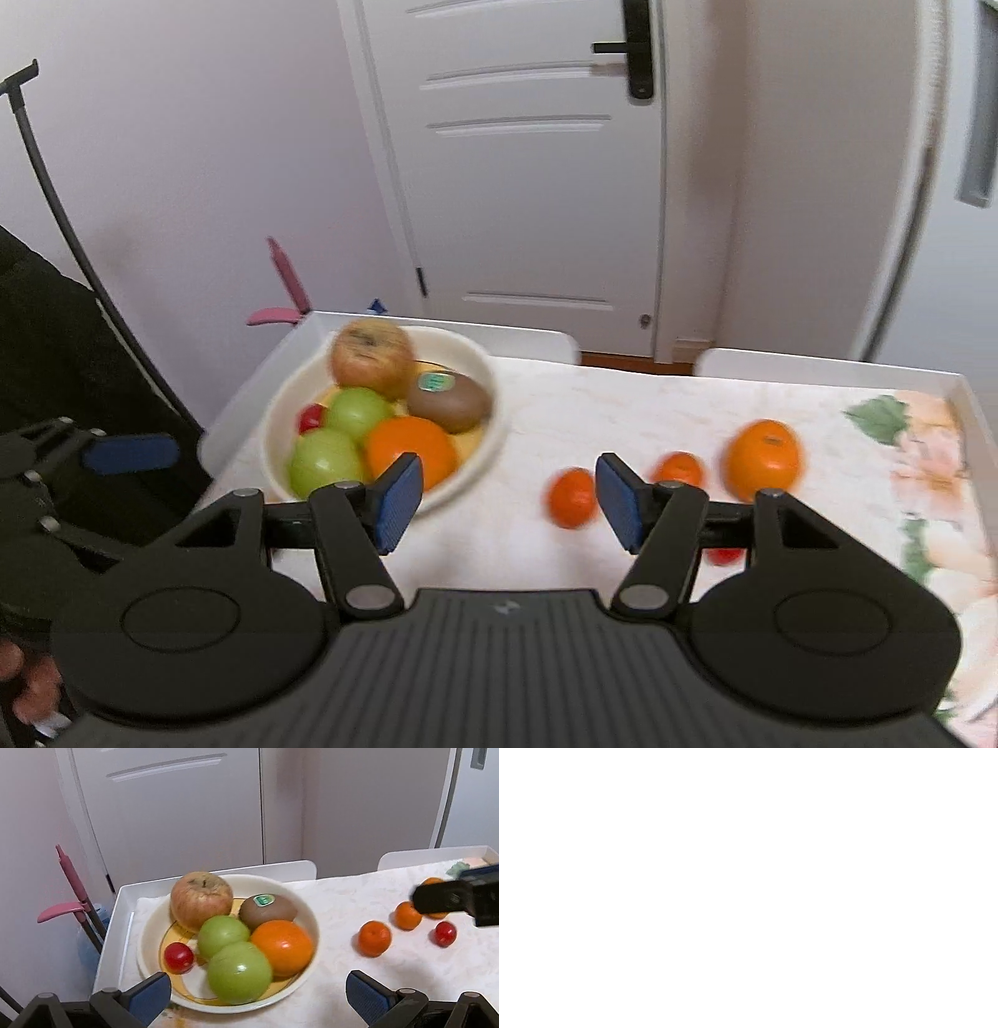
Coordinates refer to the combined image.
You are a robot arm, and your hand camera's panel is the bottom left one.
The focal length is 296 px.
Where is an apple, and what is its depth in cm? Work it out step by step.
Location: (200, 898)
Endpoints: (171, 916), (227, 882)
Size in the image = √((227 − 171)² + (916 − 882)²) = 66 px
Physical size ≈ 7.2 cm
Depth = focal length × physical size / size in the image = 296 × 7.2 / 66 = 32.3 cm
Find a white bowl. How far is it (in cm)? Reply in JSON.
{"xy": [308, 918], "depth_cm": 33.2}
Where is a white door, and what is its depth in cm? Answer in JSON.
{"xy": [167, 753], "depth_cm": 100.3}
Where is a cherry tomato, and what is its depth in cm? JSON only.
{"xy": [179, 958], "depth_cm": 28.6}
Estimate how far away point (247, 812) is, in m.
1.241
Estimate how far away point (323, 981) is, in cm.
29.4
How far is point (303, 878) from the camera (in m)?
0.415
